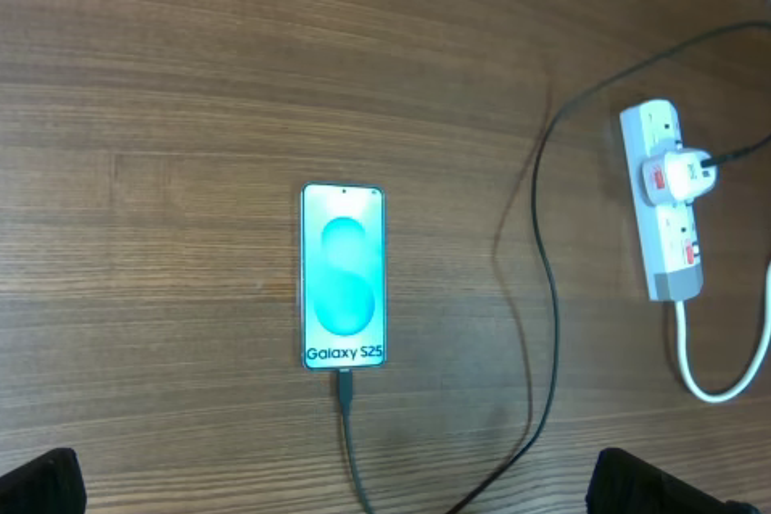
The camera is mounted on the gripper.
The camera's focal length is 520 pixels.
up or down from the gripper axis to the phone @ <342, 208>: Down.
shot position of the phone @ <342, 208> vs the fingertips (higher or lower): Higher.
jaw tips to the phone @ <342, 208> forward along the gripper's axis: 33.4cm.
